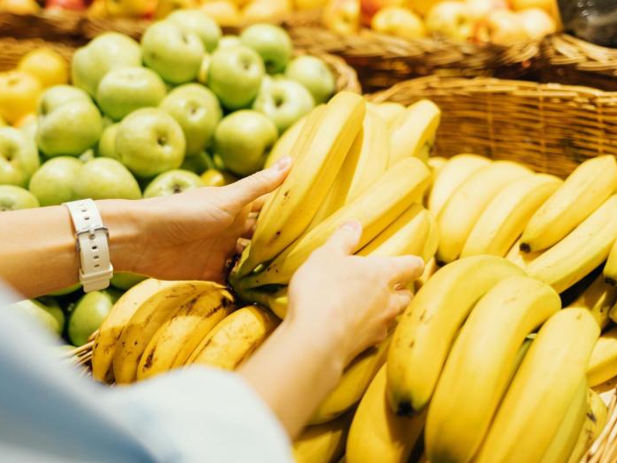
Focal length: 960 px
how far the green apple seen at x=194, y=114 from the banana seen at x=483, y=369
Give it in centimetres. 50.1 centimetres.
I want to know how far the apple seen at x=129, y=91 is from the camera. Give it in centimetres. 101.5 centimetres.
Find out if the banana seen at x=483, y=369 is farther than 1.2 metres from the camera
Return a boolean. False
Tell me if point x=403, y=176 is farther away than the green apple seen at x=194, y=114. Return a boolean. False
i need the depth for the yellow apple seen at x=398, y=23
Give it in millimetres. 1336 millimetres.
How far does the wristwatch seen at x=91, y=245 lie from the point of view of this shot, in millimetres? 762 millimetres.
